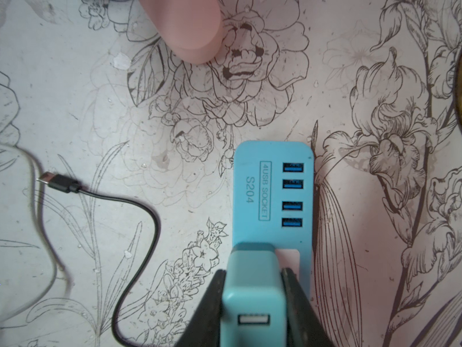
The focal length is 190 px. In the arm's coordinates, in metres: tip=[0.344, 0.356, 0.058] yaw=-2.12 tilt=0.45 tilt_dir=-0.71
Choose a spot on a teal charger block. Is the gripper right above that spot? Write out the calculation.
Teal charger block: pixel (252, 300)
Where the gripper would land: (254, 281)
Error right in the image ≈ -0.002 m
Error up in the image ≈ 0.006 m (as if seen from straight overhead; perspective puts the point's pixel below the landing spot)
Image right, in the arm's axes = (cos(yaw), sin(yaw)) = (cos(-2.12), sin(-2.12)) = (-0.522, -0.853)
Image up, in the arm's axes = (-sin(yaw), cos(yaw)) = (0.853, -0.522)
Move = error right × image right + error up × image up = -0.002 × (-0.522, -0.853) + 0.006 × (0.853, -0.522) = (0.006, -0.001) m
Target = tip + move = (0.344, 0.356) + (0.006, -0.001) = (0.350, 0.355) m
Length of the move = √(0.006² + (-0.001)²) = 0.006 m
Lined up (within 0.02 m)? 0.006 < 0.02, so yes
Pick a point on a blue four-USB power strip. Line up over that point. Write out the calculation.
Blue four-USB power strip: pixel (250, 195)
Where the gripper would land: (254, 281)
Error right in the image ≈ -0.001 m
Error up in the image ≈ 0.036 m
Image right, in the arm's axes = (cos(yaw), sin(yaw)) = (cos(-2.12), sin(-2.12)) = (-0.522, -0.853)
Image up, in the arm's axes = (-sin(yaw), cos(yaw)) = (0.853, -0.522)
Move = error right × image right + error up × image up = -0.001 × (-0.522, -0.853) + 0.036 × (0.853, -0.522) = (0.031, -0.018) m
Target = tip + move = (0.344, 0.356) + (0.031, -0.018) = (0.375, 0.338) m
Length of the move = √(0.031² + (-0.018)²) = 0.036 m
Lined up to begin with (within 0.02 m)? 0.036 ≥ 0.02, so no
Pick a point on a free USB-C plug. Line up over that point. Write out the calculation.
Free USB-C plug: pixel (55, 180)
Where the gripper would land: (254, 281)
Error right in the image ≈ -0.133 m
Error up in the image ≈ 0.042 m
Image right, in the arm's axes = (cos(yaw), sin(yaw)) = (cos(-2.12), sin(-2.12)) = (-0.522, -0.853)
Image up, in the arm's axes = (-sin(yaw), cos(yaw)) = (0.853, -0.522)
Move = error right × image right + error up × image up = -0.133 × (-0.522, -0.853) + 0.042 × (0.853, -0.522) = (0.105, 0.092) m
Target = tip + move = (0.344, 0.356) + (0.105, 0.092) = (0.449, 0.448) m
Length of the move = √(0.105² + 0.092²) = 0.140 m
Lined up to begin with (within 0.02 m)? 0.140 ≥ 0.02, so no
